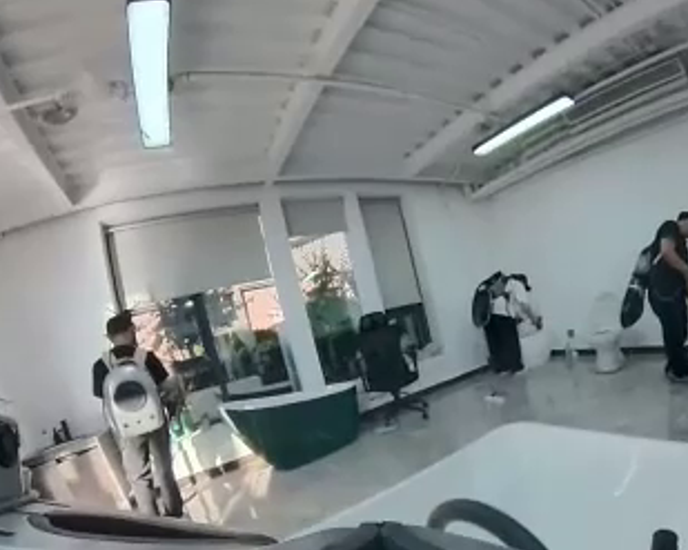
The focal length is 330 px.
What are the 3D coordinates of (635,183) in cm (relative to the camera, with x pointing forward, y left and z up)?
(293.9, -305.7, 117.3)

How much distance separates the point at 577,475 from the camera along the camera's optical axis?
778 millimetres

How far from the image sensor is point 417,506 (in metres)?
0.824

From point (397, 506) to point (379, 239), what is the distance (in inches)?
143.76

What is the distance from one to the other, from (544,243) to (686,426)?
3019 mm

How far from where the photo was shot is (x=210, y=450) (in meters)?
2.874

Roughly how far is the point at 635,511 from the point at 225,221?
378.5 centimetres

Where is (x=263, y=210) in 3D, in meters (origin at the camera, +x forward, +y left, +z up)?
(3.624, 0.841, 0.692)

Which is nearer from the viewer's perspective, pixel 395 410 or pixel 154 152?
pixel 154 152

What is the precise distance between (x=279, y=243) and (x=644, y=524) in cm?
357.8

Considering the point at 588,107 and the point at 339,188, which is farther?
the point at 339,188

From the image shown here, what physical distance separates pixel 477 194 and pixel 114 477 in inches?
204.51

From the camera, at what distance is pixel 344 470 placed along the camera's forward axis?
7.444ft

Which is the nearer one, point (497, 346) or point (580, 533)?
point (580, 533)

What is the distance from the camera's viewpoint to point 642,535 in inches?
20.39

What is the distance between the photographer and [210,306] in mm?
3329

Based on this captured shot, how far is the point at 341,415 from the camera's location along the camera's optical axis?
2.788m

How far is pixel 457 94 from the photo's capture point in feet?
9.698

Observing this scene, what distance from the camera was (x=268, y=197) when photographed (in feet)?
12.014

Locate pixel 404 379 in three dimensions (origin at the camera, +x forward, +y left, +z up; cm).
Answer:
(331.7, -62.1, -107.4)

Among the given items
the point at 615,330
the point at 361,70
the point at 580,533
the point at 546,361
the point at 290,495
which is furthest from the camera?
the point at 546,361

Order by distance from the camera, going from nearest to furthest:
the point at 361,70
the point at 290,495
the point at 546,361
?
the point at 290,495 → the point at 361,70 → the point at 546,361

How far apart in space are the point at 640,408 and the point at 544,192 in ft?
9.769
